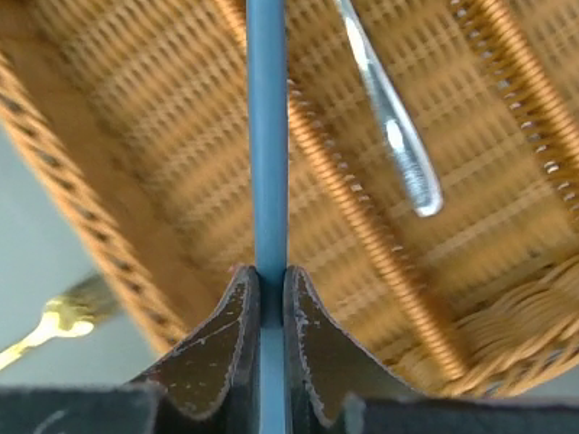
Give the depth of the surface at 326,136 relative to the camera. The z-distance from the camera to the surface at 326,136 is 10.7in.
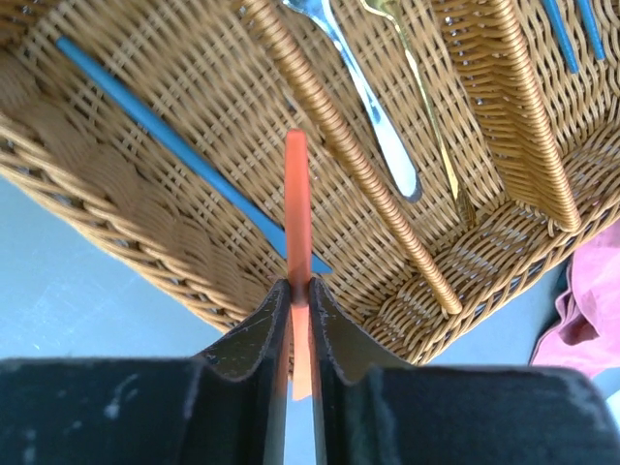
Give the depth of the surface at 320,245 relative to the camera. The z-distance from the camera to the surface at 320,245 is 9.7in.
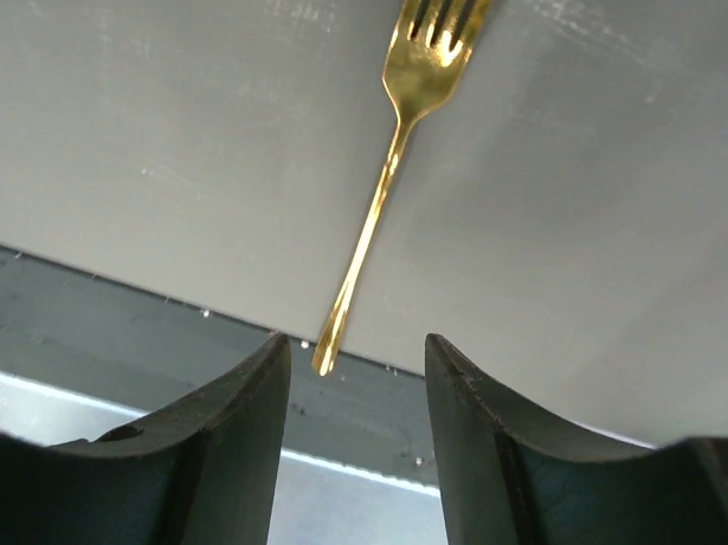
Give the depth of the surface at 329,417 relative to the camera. The z-distance from the camera to the surface at 329,417 is 11.4in.
